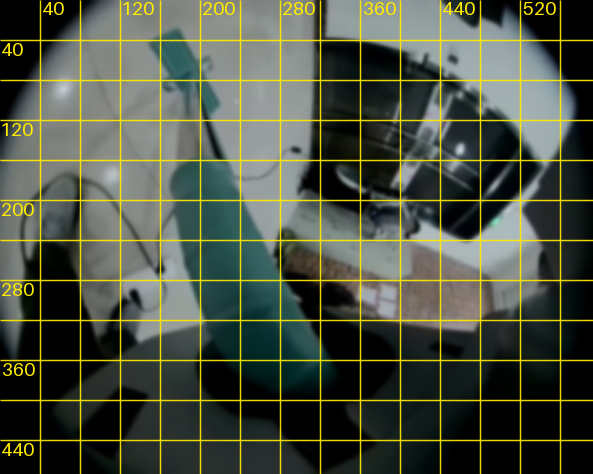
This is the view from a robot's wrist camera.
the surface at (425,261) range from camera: 6.7 feet
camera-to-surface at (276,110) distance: 2.4 feet
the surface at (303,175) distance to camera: 5.7 feet
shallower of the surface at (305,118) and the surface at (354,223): the surface at (305,118)
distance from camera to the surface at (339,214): 6.6 feet
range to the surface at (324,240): 6.0 feet
